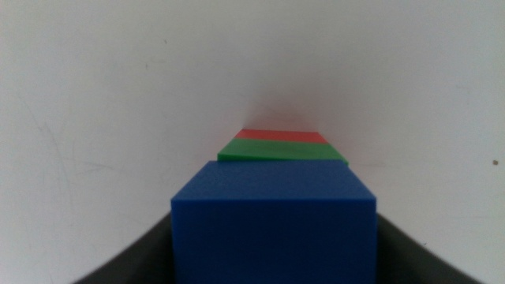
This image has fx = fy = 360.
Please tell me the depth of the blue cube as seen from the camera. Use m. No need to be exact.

0.10 meters.

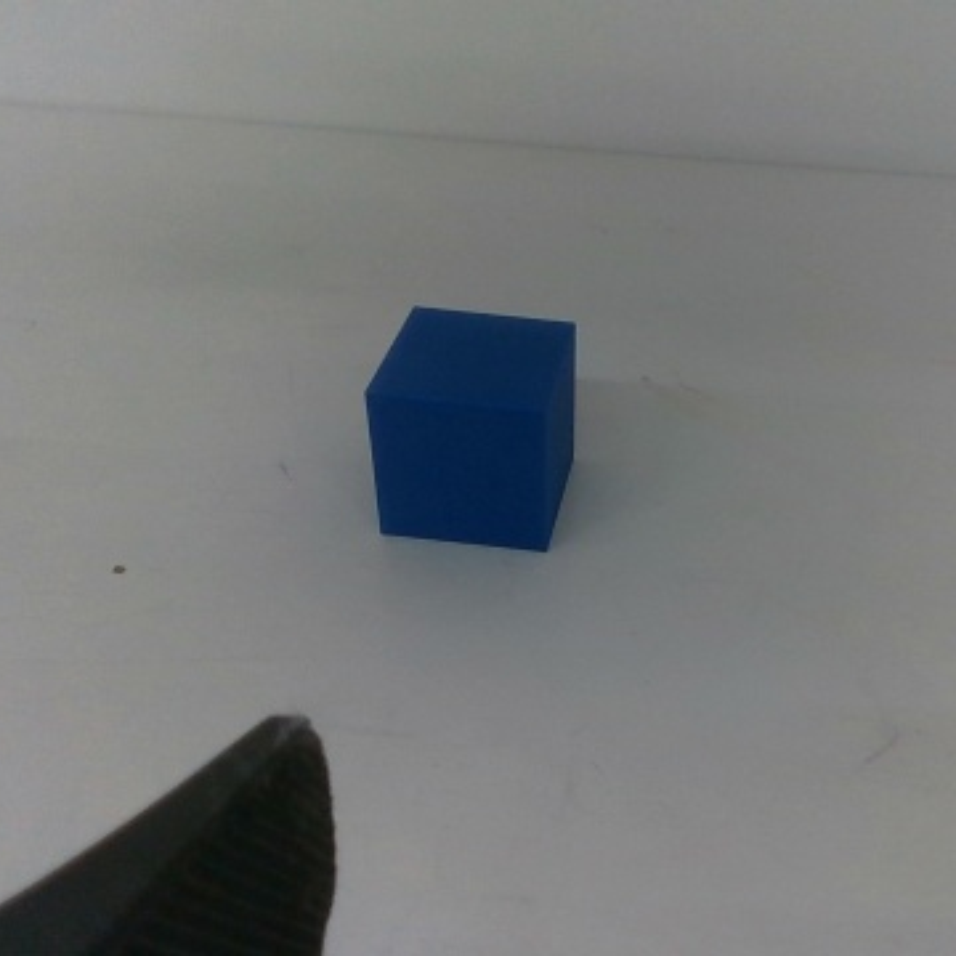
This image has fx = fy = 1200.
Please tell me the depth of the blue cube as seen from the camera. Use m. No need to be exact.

0.34 meters.

